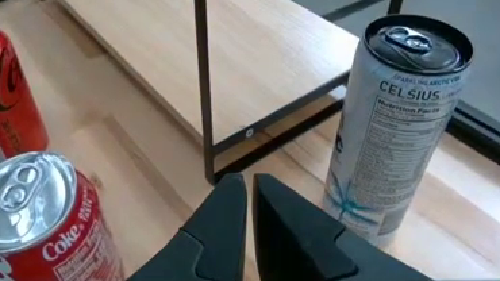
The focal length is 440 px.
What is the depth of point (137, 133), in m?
0.403
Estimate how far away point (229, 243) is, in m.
0.070
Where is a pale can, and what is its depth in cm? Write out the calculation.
Location: (412, 57)
Opposite edges: (343, 111), (437, 142)
Size in pixels = √((437 - 343)² + (142 - 111)²) = 99 px
True size ≈ 5.2 cm
Distance = focal length · true size / size in pixels = 440 · 5.2 / 99 = 23.1 cm
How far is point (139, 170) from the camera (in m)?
0.370
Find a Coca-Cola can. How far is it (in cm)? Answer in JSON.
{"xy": [34, 234], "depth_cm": 18.8}
